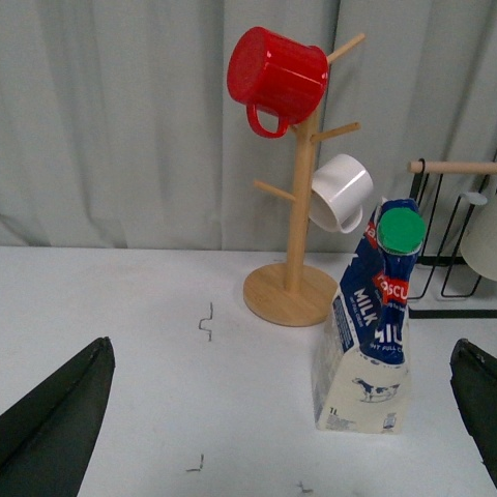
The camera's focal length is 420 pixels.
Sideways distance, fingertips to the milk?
Probably 9.2 cm to the right.
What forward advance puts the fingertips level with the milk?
About 16.5 cm.
